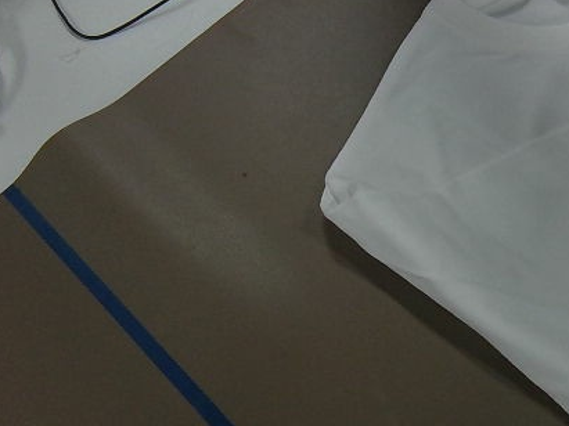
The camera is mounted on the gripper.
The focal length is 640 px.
1. The surface at 133,414: more than 0.19 metres from the lens or not? (Y/N)
Y.
2. What's the camera's distance to the surface at 352,397?
0.362 metres.
3. Estimate the camera's range to the surface at 475,58.
0.455 metres.
4. Calculate the distance from the surface at 319,204 to the surface at 475,58.
0.156 metres.
